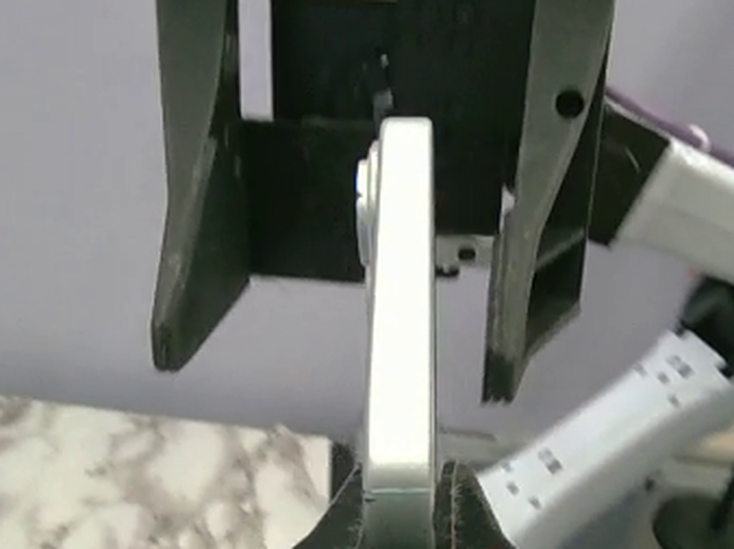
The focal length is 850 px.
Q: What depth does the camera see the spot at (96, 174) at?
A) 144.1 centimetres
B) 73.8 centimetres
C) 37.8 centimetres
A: B
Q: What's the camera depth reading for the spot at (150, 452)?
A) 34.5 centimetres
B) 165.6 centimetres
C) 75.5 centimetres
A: C
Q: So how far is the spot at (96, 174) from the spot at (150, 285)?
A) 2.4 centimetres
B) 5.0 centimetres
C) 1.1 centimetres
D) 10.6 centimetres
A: D
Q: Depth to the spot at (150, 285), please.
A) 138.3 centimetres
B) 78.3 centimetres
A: B
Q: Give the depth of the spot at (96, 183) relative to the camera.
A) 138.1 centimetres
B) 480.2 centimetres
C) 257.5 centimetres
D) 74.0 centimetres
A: D
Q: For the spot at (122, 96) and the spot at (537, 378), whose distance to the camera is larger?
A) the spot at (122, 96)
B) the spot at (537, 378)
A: B
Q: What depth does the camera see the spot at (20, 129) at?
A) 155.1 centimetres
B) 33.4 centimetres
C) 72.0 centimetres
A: C
